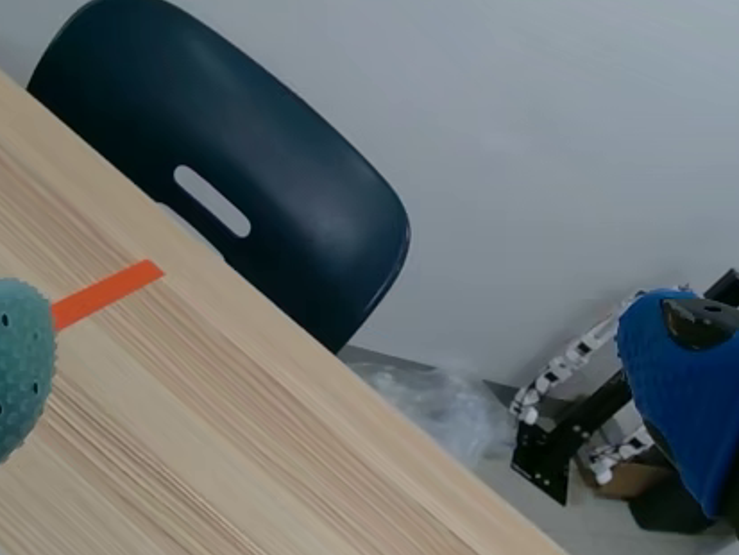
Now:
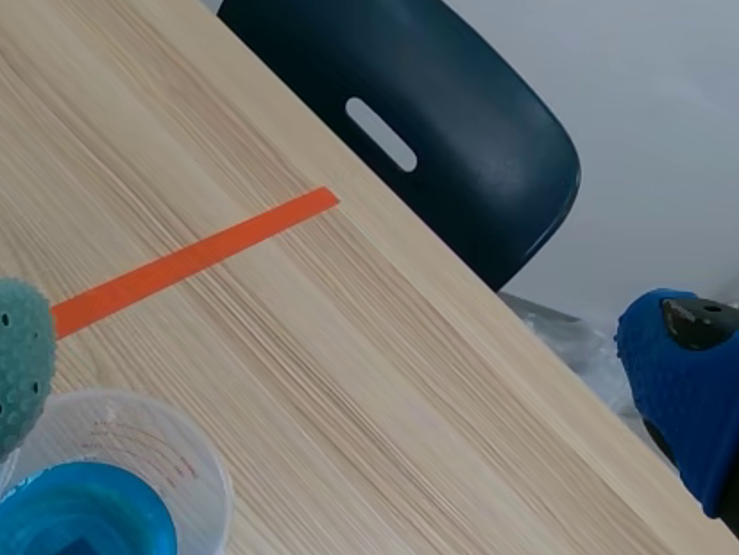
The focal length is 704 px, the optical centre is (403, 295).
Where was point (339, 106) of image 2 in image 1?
[166, 175]
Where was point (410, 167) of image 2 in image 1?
[244, 232]
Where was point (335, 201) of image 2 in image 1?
[160, 273]
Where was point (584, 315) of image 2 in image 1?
[440, 364]
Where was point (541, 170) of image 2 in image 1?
[372, 229]
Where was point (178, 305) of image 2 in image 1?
out of view
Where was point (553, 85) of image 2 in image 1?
[388, 143]
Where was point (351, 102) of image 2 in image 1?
[179, 170]
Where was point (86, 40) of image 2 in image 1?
out of view
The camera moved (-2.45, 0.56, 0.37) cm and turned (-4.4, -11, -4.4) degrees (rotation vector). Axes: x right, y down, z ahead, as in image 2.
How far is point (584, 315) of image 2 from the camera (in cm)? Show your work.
Same point in image 1: (440, 364)
Lens distortion: small
Without the rotation = (440, 364) rotated by (4.4, 11, 4.4) degrees = (575, 319)
Disparity in x = 575 - 584 = -9 px, too small to triangulate
Estimated depth ≈ 178.2 cm
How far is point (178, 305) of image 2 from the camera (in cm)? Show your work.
Same point in image 1: out of view, so can't triangulate
Estimated depth ≈ 43.3 cm
